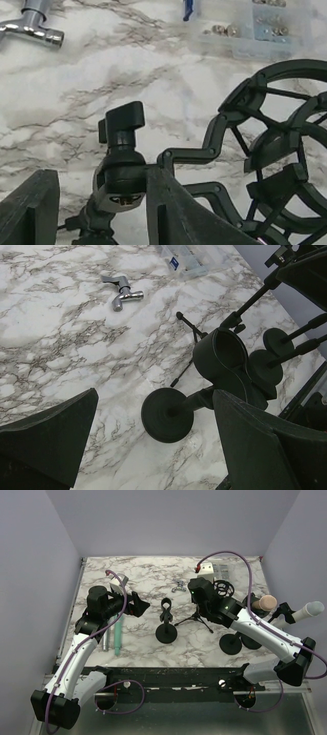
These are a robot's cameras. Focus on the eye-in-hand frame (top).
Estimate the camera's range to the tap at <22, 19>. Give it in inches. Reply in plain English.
The range from the camera to the tap at <22, 19> is 16.7 in.
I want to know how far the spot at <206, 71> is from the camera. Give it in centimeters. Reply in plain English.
The range from the camera to the spot at <206, 71> is 47.7 cm.
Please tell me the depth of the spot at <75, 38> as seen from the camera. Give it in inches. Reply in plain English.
Seen from the camera, the spot at <75, 38> lies at a depth of 17.7 in.
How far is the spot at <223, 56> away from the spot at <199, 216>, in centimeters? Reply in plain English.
The Euclidean distance from the spot at <223, 56> to the spot at <199, 216> measures 40.7 cm.
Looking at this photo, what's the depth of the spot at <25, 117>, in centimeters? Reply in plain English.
From the viewpoint of this photo, the spot at <25, 117> is 41.2 cm away.
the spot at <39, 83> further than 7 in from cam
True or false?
True.
